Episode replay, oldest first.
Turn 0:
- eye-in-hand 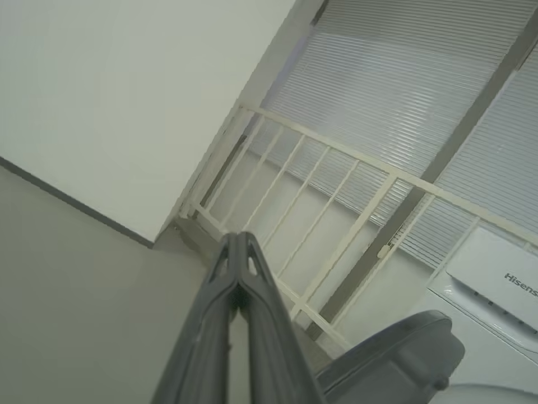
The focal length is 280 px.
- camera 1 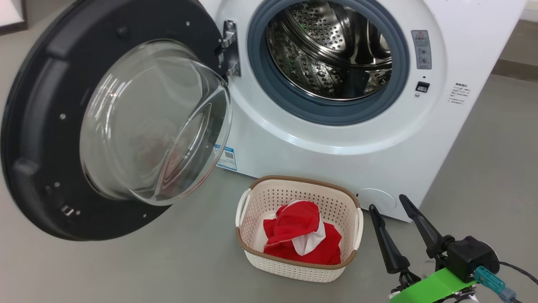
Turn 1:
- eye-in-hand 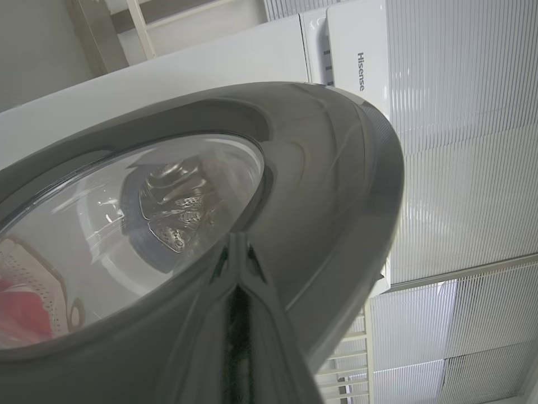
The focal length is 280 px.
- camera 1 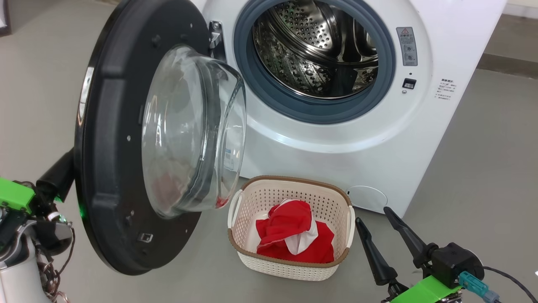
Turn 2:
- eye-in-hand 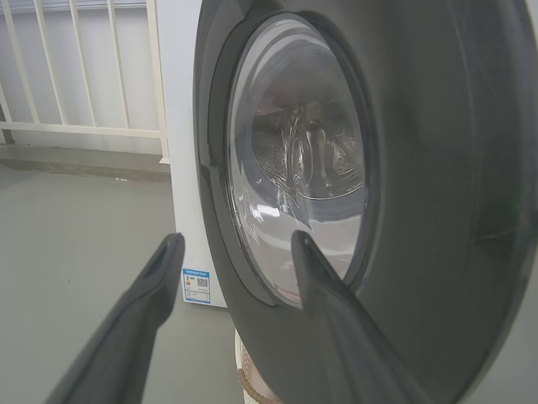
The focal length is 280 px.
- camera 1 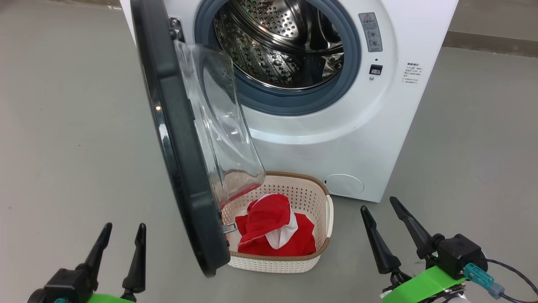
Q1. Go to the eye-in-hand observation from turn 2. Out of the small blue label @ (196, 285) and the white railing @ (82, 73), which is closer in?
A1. small blue label

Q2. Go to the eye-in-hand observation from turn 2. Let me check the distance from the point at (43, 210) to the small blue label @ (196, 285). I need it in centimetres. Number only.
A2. 84.2

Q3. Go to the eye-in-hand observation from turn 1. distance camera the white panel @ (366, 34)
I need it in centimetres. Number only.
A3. 38.2

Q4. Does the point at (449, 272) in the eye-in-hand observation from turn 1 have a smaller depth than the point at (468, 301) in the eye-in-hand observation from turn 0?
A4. No

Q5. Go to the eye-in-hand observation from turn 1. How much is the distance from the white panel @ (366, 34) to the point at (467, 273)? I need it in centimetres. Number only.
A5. 189.3

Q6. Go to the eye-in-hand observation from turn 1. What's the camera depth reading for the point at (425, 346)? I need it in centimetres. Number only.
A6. 209.6

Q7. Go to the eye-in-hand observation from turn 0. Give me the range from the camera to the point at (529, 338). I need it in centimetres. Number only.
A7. 39.7

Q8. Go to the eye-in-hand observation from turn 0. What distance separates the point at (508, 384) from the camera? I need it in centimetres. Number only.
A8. 39.5

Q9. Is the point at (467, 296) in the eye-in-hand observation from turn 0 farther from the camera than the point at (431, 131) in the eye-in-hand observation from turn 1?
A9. No

